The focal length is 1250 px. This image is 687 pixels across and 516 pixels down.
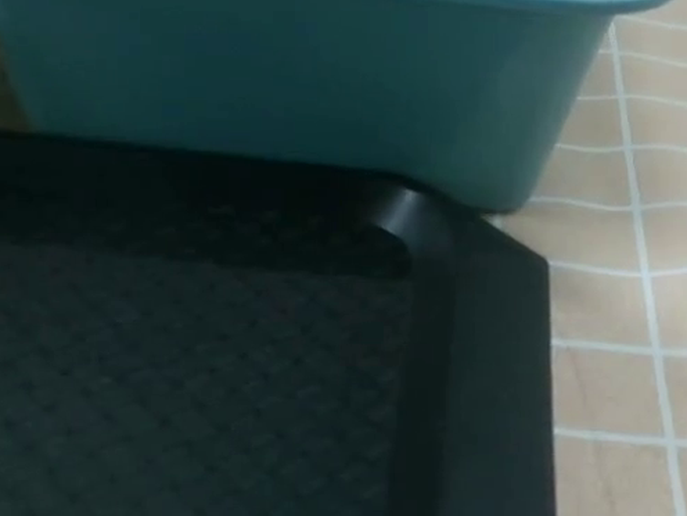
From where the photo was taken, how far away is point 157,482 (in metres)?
0.304

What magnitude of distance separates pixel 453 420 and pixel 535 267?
0.067m

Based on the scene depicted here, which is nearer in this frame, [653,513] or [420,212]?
[653,513]

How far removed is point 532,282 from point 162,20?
13.2cm

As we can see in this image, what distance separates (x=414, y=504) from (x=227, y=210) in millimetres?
139

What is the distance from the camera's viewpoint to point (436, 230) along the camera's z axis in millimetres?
375

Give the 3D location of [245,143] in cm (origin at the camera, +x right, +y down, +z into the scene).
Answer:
(-3.0, -3.6, 40.4)

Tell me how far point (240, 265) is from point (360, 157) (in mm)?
55

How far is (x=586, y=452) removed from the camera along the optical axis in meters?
0.321

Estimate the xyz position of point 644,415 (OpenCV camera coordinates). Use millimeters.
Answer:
(82, 42, 333)

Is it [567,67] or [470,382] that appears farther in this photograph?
[567,67]

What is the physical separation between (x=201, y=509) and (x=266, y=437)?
29mm

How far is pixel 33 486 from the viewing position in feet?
0.989

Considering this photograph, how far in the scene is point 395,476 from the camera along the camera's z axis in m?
0.306

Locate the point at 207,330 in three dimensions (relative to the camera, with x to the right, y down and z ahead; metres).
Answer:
(-0.038, 0.020, 0.353)

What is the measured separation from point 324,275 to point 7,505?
120mm

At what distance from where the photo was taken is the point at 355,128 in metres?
0.393

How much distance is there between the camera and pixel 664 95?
490 mm

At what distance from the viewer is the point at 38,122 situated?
0.413 meters

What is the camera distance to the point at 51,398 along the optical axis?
32.8cm

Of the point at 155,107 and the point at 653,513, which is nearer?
the point at 653,513
